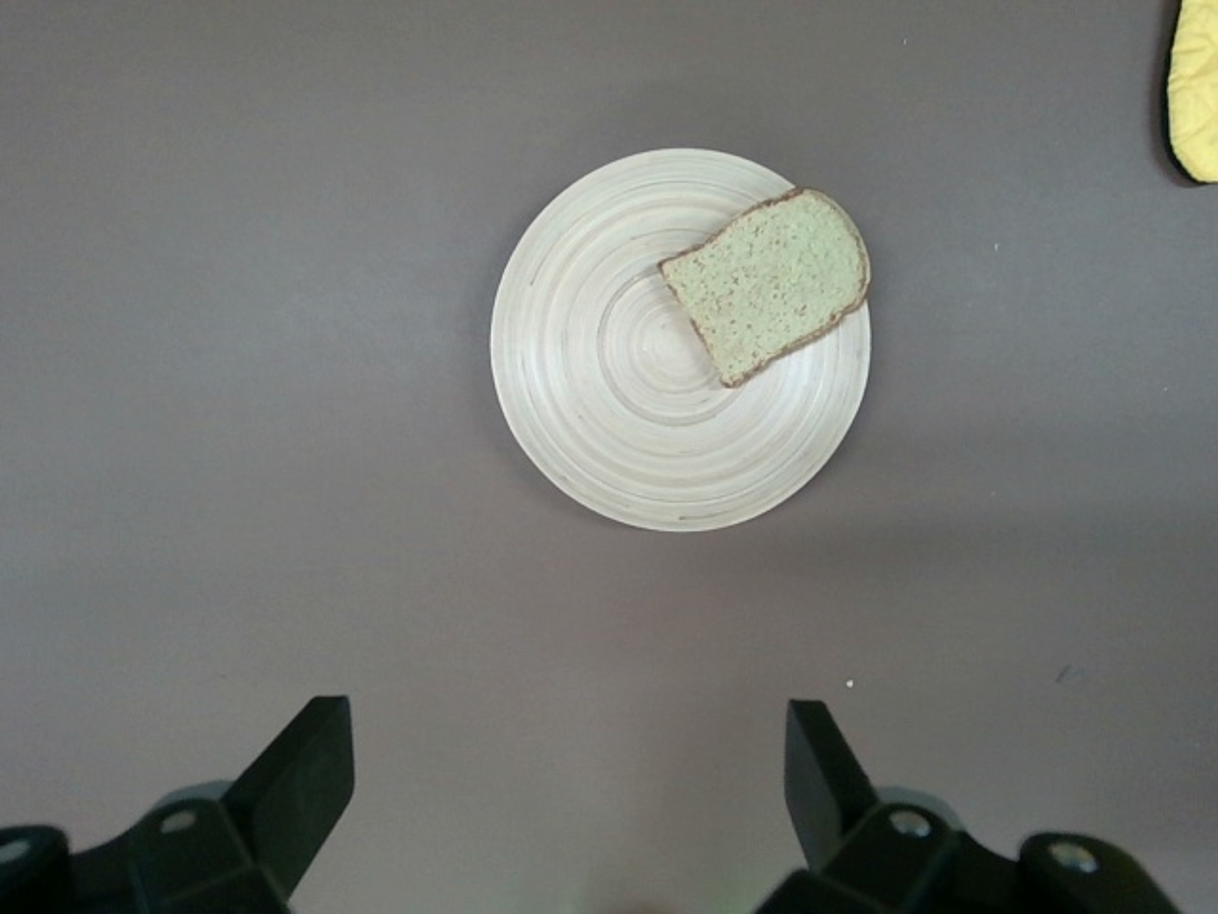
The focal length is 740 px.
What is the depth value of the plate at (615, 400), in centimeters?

Depth: 62.6 cm.

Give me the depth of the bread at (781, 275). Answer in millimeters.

I'd say 568 mm.

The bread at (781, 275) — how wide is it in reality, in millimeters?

About 141 mm, judging by the image.

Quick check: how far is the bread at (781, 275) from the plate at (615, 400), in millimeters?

They're about 168 mm apart.

